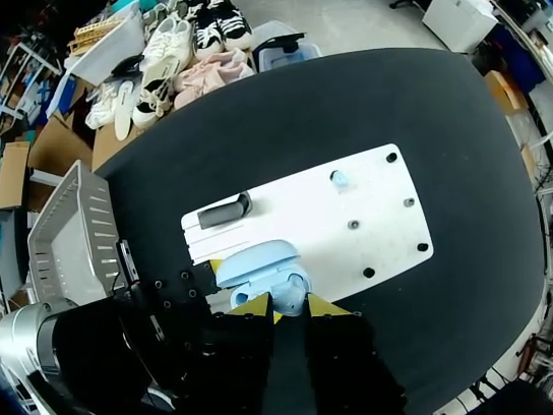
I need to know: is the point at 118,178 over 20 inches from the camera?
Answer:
No.
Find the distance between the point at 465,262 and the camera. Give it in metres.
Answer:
About 0.220 metres.
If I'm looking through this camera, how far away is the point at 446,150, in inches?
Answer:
About 9.5 inches.
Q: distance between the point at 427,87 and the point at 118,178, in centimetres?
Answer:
About 54.9 centimetres.
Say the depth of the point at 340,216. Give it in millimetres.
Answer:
About 240 millimetres.
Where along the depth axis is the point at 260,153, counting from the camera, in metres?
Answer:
About 0.268 metres.
